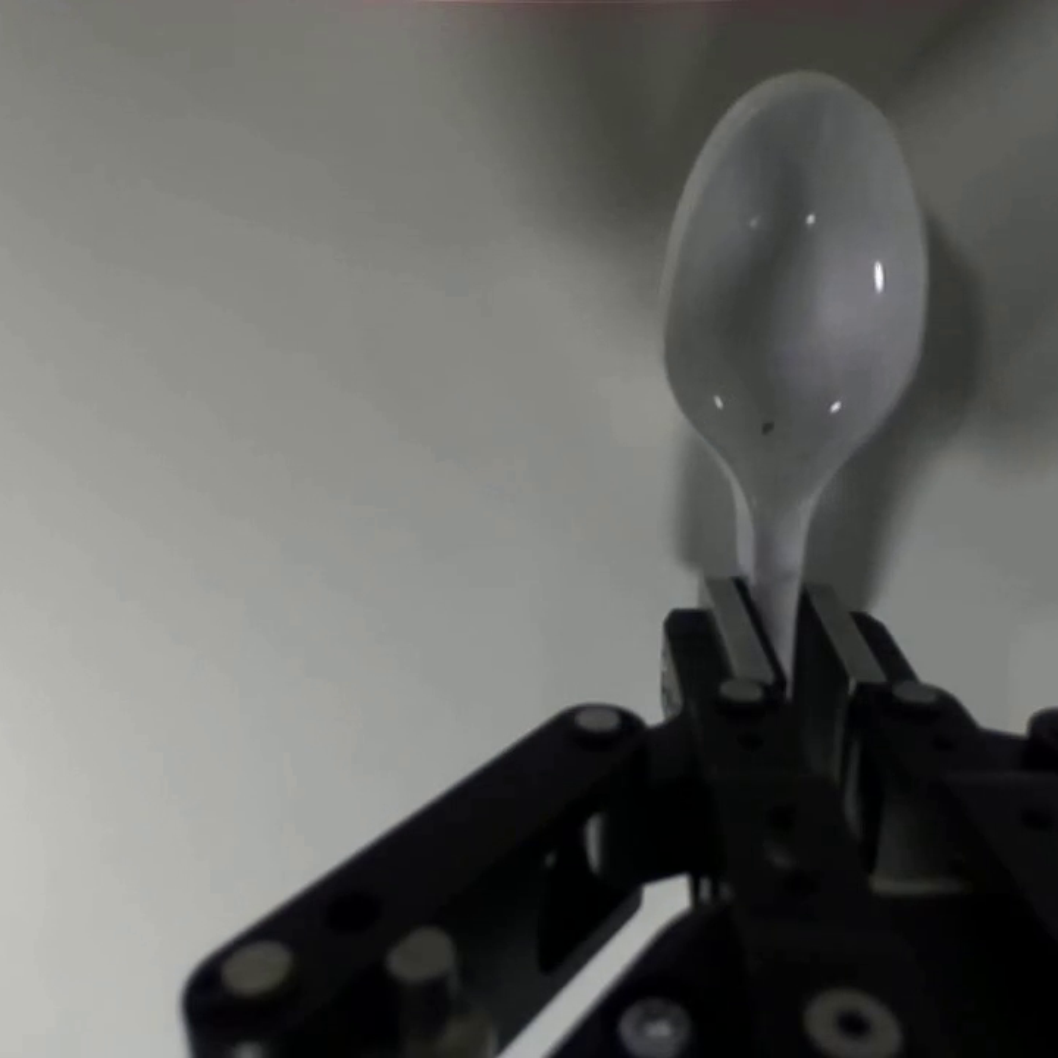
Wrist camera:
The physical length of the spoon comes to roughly 78 mm.
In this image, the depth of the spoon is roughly 153 mm.
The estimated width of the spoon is 39 mm.
